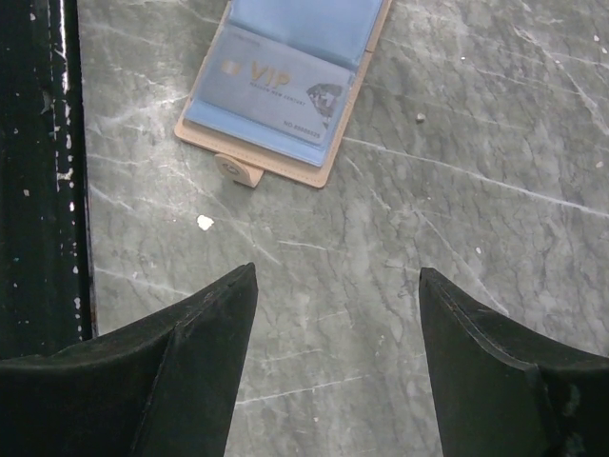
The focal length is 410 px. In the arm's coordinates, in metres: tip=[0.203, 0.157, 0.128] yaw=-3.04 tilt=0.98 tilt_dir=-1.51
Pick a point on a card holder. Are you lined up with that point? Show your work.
Card holder: at (277, 76)
Going straight down, the gripper lands at: (331, 275)
Offset right in the image ≈ -0.037 m
Offset up in the image ≈ 0.130 m
Image right, in the arm's axes = (cos(yaw), sin(yaw)) = (cos(-3.04), sin(-3.04)) = (-0.995, -0.101)
Image up, in the arm's axes = (-sin(yaw), cos(yaw)) = (0.101, -0.995)
Move = offset right × image right + offset up × image up = -0.037 × (-0.995, -0.101) + 0.130 × (0.101, -0.995) = (0.050, -0.126) m
Target = tip + move = (0.203, 0.157) + (0.050, -0.126) = (0.253, 0.031) m
Distance to move = √(0.050² + (-0.126)²) = 0.136 m
Lined up (within 0.02 m)? 0.136 ≥ 0.02, so no
